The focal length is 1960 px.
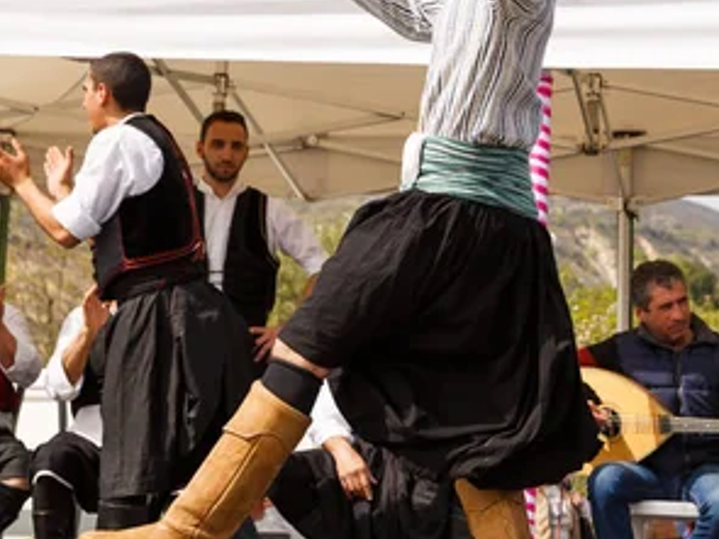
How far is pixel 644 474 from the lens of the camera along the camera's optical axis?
6467 millimetres

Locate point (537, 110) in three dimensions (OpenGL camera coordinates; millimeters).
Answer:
(352, 314, -3855)

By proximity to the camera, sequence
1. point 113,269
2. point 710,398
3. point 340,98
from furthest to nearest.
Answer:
point 340,98 > point 710,398 > point 113,269

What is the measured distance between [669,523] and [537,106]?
4.29 metres

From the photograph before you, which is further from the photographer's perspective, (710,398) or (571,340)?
(710,398)

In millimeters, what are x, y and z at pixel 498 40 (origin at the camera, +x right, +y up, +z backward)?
(268, 443, -3765)

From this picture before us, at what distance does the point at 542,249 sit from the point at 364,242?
14.9 inches

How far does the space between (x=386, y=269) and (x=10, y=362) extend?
354cm

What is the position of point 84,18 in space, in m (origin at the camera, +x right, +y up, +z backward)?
(-0.85, 0.78, -6.12)

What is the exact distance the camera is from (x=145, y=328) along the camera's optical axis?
533 centimetres

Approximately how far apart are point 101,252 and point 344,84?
11.2 feet

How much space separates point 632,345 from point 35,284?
3629cm

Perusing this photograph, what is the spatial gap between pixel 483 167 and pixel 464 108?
0.40 ft

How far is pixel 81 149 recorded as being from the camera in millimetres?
9611

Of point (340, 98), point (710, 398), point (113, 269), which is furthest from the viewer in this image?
point (340, 98)

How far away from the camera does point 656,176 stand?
9427mm

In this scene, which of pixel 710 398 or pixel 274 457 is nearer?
pixel 274 457

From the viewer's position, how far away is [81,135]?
945 cm

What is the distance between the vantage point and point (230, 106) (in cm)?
914

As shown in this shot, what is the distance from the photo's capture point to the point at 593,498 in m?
6.42

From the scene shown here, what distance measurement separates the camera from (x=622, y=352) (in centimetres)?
682

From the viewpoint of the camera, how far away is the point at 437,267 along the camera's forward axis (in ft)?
11.9

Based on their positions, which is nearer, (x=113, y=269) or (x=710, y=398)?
(x=113, y=269)
